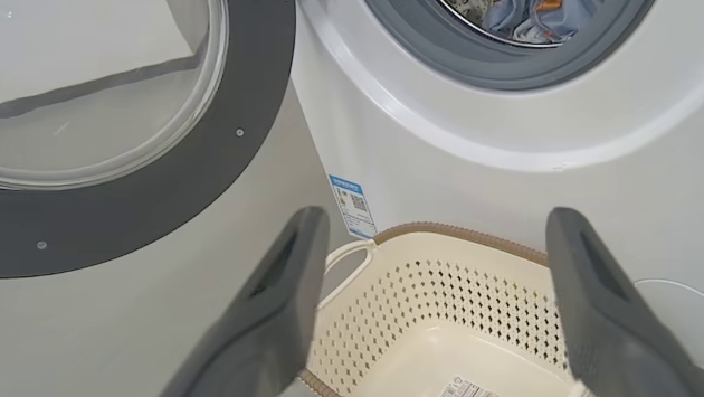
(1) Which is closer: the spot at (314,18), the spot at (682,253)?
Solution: Comparing how far the spot at (314,18) and the spot at (682,253) are from the camera, the nearer is the spot at (682,253).
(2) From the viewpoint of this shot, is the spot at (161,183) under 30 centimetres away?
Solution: no
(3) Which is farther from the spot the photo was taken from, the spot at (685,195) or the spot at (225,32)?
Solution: Comparing how far the spot at (685,195) and the spot at (225,32) are from the camera, the farther is the spot at (225,32).
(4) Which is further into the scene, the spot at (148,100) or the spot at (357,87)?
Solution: Seen from the camera, of the spot at (148,100) and the spot at (357,87) the further one is the spot at (357,87).
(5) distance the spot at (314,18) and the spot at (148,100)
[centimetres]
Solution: The spot at (314,18) and the spot at (148,100) sit about 19.6 centimetres from each other.
